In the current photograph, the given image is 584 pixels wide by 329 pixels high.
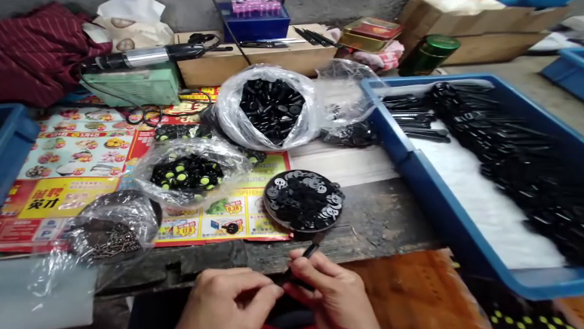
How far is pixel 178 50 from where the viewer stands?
36.1cm

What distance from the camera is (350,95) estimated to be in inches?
16.26

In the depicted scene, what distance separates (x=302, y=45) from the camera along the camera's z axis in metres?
0.467

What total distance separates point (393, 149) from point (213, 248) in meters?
0.351

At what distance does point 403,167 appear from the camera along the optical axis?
441mm

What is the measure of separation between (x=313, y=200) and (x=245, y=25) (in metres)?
0.464

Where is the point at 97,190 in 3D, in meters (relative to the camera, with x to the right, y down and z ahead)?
(-0.310, 0.058, 0.355)

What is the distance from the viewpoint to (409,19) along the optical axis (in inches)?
20.67

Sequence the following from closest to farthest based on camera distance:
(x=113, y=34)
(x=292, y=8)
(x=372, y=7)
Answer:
(x=113, y=34), (x=292, y=8), (x=372, y=7)

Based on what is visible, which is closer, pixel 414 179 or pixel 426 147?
pixel 414 179

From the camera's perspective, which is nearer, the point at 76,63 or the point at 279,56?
the point at 76,63

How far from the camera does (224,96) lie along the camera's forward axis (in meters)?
0.356

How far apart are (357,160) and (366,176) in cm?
4.2

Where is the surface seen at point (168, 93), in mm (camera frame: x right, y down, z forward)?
(-246, -185, 419)

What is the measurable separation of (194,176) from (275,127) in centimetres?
16.8

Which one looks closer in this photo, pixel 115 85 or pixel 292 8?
pixel 115 85

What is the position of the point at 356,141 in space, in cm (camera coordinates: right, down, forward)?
(11.7, -6.0, 46.0)

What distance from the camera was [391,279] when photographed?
712 millimetres

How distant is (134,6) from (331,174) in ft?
1.770

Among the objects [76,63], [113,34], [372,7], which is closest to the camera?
[76,63]

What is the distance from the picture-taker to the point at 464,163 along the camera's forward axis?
1.593ft

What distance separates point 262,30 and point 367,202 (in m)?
0.478

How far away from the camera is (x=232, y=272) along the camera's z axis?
0.881 ft
